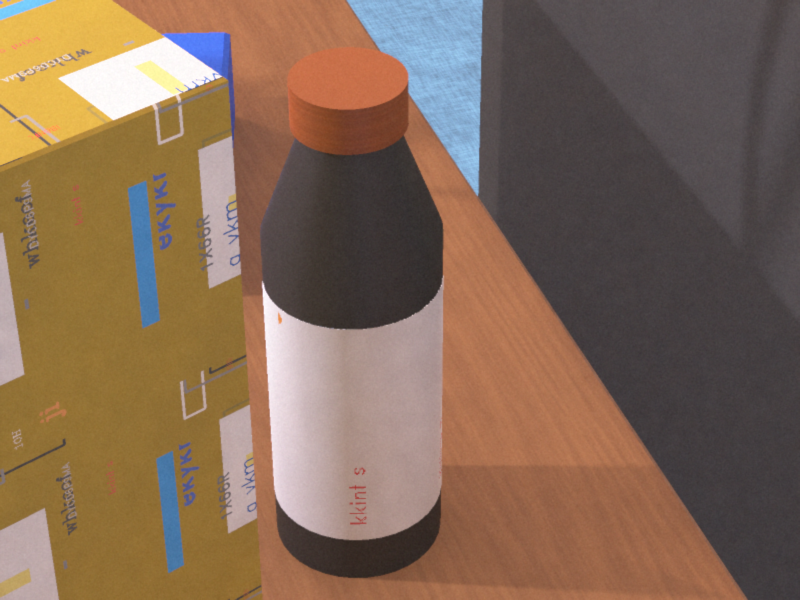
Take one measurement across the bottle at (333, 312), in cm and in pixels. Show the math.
Real size ≈ 4.7 cm
Edge pixels: (264, 312), (442, 312)
Size in pixels = 442 - 264 = 178 px
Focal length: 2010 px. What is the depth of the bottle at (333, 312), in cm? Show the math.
Depth = focal length · real size / size in pixels = 2010 · 4.7 / 178 = 53.1 cm
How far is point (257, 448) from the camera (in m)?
0.61
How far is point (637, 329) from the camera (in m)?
0.97
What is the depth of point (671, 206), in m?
0.90
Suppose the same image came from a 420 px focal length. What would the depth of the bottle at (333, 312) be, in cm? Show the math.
Depth = focal length · real size / size in pixels = 420 · 4.7 / 178 = 11.1 cm
